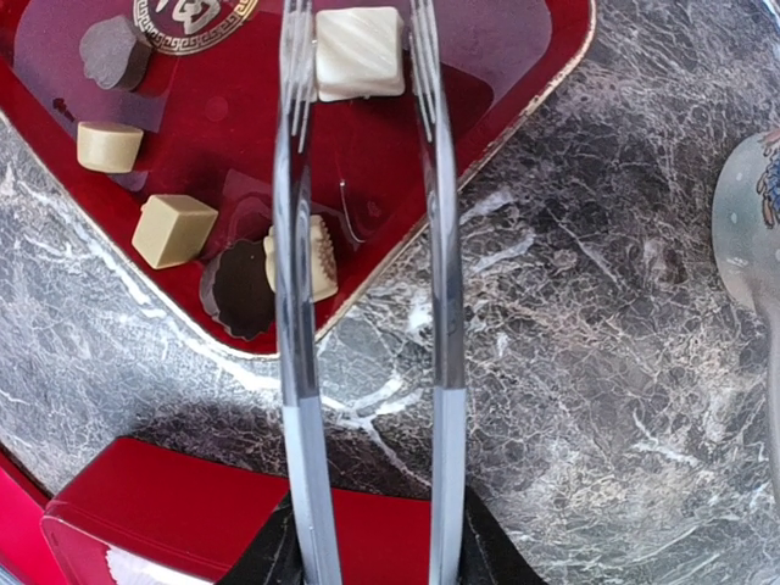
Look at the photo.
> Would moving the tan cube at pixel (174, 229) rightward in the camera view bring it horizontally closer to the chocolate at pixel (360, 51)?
yes
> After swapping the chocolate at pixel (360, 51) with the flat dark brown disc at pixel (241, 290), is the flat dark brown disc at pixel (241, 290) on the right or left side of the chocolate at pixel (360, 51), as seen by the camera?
right
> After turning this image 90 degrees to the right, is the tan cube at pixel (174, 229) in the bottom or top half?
top
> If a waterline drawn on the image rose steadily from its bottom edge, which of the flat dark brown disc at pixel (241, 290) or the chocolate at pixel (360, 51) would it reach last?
the chocolate
